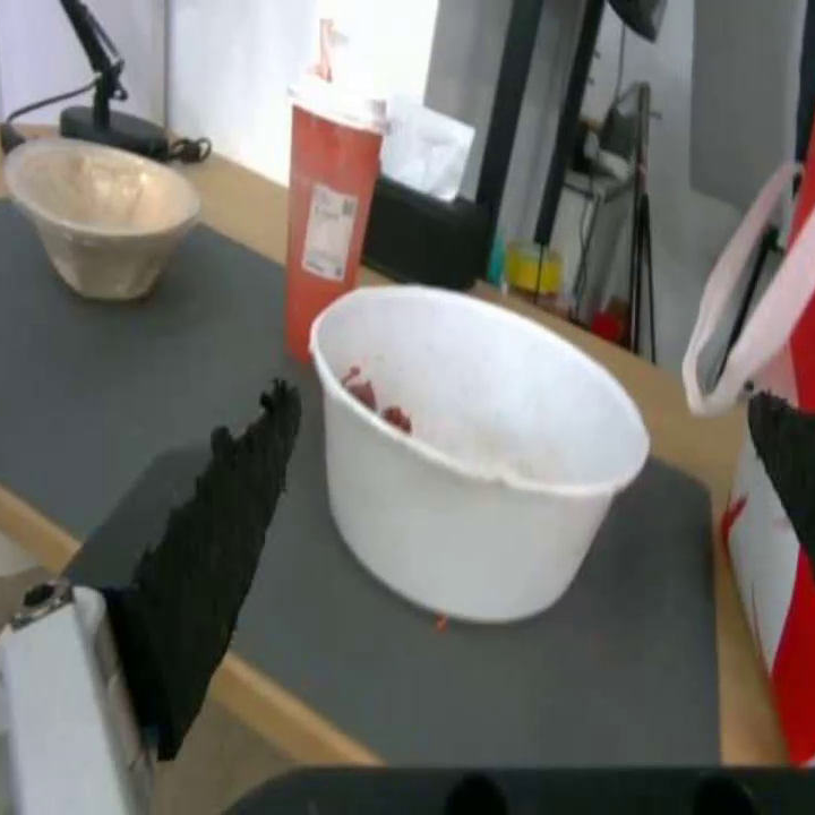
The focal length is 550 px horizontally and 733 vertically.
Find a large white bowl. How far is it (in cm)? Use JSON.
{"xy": [477, 513], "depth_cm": 29.6}
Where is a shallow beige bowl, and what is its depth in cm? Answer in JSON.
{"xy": [110, 239], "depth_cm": 44.2}
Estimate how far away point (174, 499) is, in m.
0.079
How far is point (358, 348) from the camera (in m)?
0.421
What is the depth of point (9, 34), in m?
1.113
